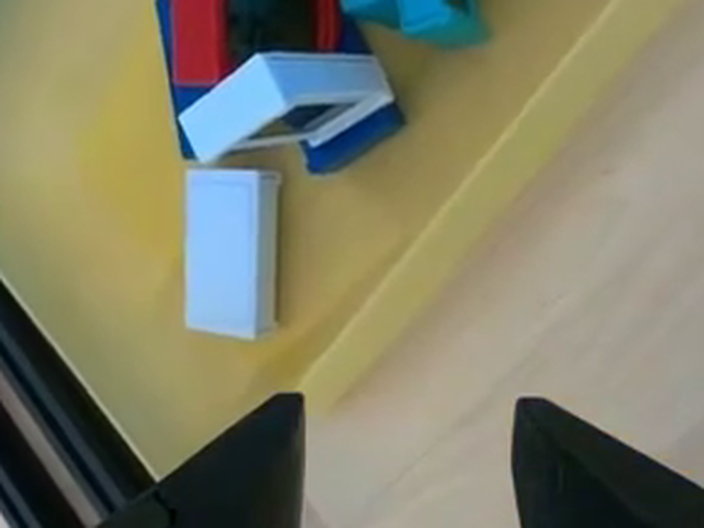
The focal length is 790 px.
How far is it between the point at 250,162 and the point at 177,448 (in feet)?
0.40

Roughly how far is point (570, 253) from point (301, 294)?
10.2 cm

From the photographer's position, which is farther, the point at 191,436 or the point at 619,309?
the point at 191,436

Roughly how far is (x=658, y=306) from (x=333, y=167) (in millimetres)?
116

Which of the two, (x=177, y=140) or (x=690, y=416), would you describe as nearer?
(x=690, y=416)

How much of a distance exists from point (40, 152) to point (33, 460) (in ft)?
0.48

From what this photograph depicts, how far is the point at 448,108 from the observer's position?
26.7 centimetres

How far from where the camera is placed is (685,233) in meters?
0.23

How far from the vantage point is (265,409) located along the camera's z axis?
3.88 inches

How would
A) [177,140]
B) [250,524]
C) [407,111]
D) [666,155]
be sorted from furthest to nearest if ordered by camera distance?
[177,140] > [407,111] > [666,155] > [250,524]

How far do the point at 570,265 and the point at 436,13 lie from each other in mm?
88

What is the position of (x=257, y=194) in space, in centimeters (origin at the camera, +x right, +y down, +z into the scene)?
(-3.4, -2.5, 28.5)

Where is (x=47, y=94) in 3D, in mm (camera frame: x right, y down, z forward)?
(-129, -72, 332)

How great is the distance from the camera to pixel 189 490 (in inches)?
2.92

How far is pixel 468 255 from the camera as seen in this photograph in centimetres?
26.8

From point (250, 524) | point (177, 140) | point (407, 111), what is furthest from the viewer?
point (177, 140)

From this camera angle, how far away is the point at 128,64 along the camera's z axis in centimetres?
33.2

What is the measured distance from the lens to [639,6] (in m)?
0.19

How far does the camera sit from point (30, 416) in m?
0.36

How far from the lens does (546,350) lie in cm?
25.7

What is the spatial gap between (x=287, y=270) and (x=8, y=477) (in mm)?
183

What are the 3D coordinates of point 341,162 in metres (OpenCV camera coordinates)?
(-0.004, -0.035, 0.277)

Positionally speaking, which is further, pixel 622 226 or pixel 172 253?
pixel 172 253
